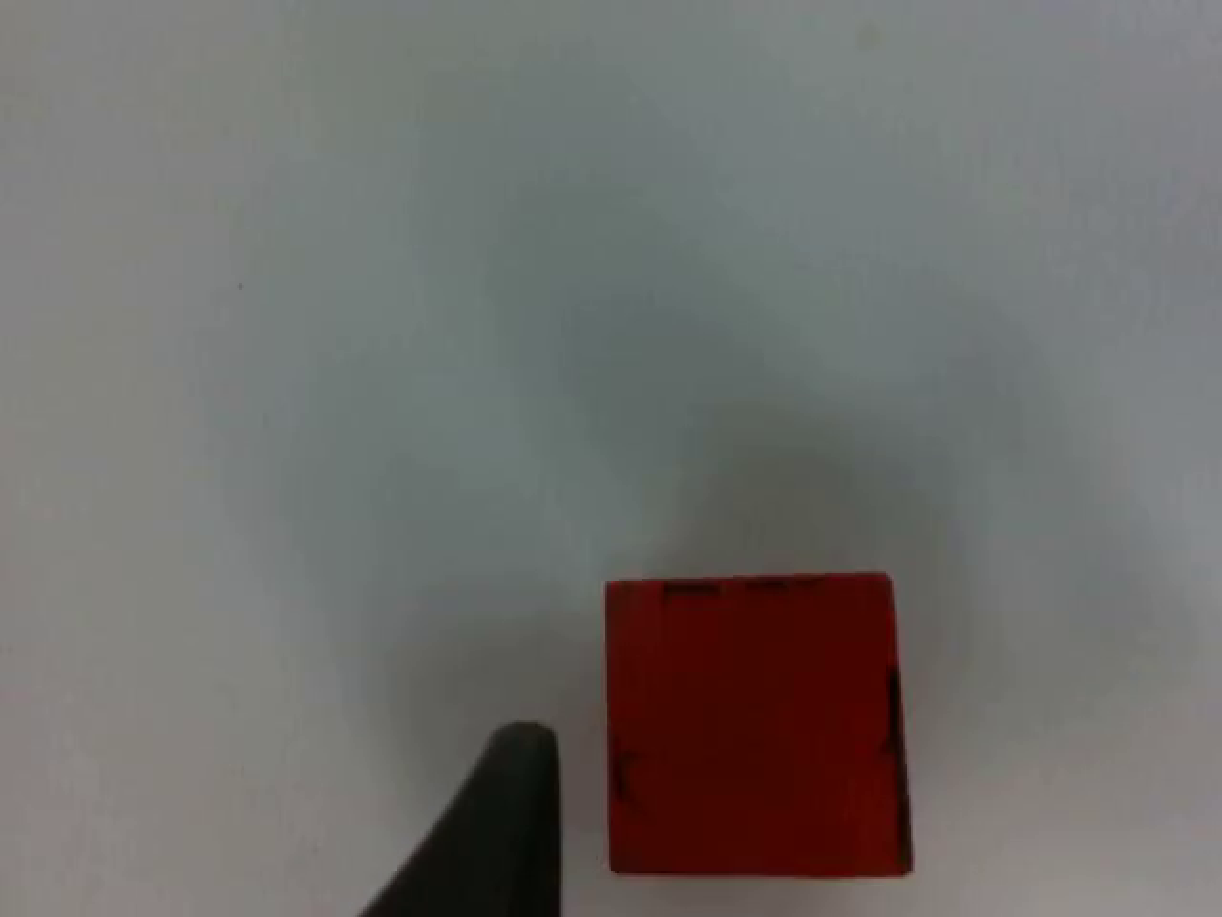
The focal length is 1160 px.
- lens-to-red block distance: 7.7 inches
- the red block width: 1.9 inches
